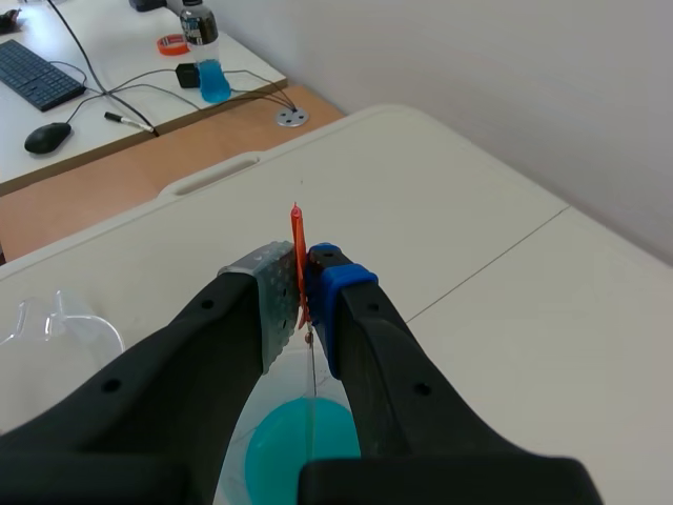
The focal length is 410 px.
3D dist the spot at pixel (498, 66) to the spot at pixel (457, 185) (m): 0.247
lens-to-spot at pixel (190, 224) distance (m): 0.413
spatial distance the spot at pixel (546, 437) to the spot at pixel (190, 224) (m): 0.359
depth of the spot at pixel (233, 234) (m): 0.406
distance from camera to the spot at pixel (38, 377) (m): 0.259
nearer to lens (the spot at pixel (498, 66) / the spot at pixel (457, 185)): spot at pixel (457, 185)
the spot at pixel (342, 352) depth from viewpoint (m): 0.099
